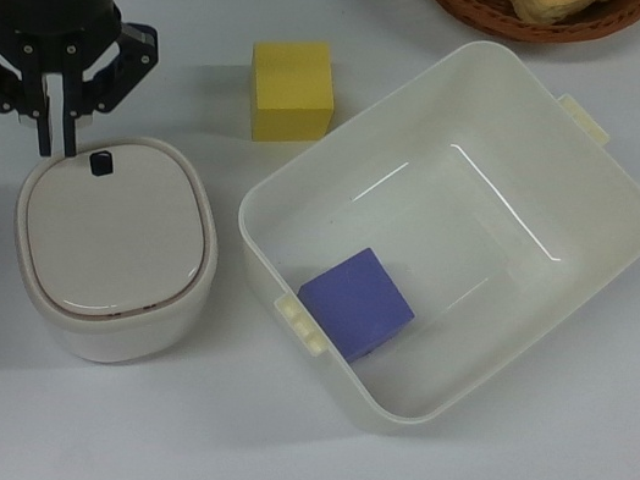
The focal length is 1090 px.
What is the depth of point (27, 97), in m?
0.675
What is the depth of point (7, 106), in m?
0.680
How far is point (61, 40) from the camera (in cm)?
64.6
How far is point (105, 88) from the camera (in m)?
0.677
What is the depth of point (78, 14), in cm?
60.5
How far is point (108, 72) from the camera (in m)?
0.691
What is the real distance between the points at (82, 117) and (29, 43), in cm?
7.8
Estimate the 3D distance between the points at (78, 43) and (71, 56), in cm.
1.0
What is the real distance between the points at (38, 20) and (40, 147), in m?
0.133
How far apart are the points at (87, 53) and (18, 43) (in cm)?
4.2
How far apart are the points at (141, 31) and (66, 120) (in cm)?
7.8
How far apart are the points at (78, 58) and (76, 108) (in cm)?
4.9
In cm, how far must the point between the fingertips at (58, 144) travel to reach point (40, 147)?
1.8
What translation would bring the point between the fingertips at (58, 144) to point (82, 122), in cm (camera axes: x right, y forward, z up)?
1.9, -2.4, 1.5
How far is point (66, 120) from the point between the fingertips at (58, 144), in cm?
3.7
